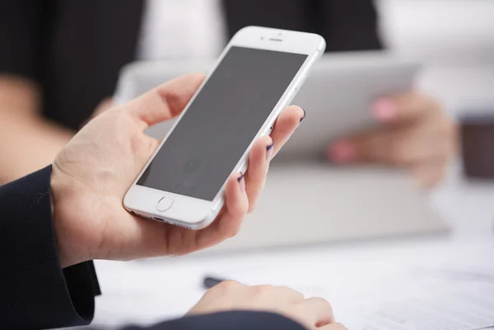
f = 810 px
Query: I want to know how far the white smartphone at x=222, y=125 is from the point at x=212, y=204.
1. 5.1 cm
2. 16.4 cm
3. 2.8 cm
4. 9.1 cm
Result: 1
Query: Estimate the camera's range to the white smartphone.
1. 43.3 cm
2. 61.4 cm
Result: 1
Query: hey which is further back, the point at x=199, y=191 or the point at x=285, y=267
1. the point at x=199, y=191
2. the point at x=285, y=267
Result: 2
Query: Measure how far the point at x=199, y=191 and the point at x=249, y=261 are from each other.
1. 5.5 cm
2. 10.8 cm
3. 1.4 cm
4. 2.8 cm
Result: 2
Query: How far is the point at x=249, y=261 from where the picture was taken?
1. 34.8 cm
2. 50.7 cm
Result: 2
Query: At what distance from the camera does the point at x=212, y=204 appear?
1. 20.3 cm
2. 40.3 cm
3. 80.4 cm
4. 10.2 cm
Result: 2
